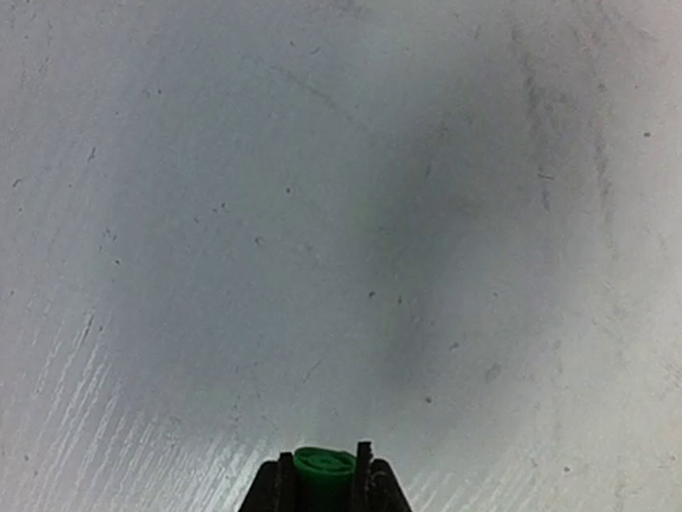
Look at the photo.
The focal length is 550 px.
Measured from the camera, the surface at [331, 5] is 113 mm away.
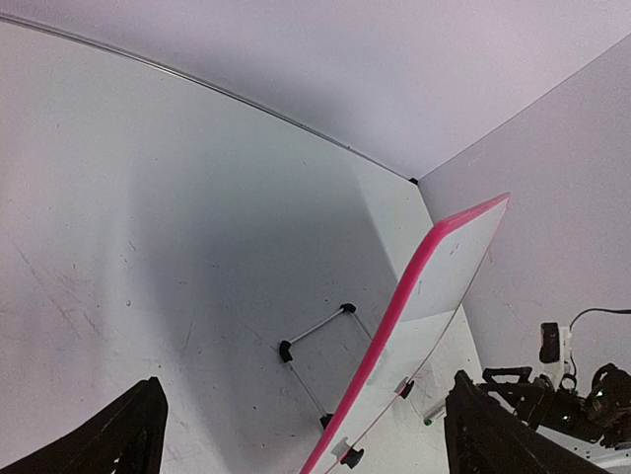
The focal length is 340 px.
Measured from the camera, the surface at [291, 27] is 487 mm away.
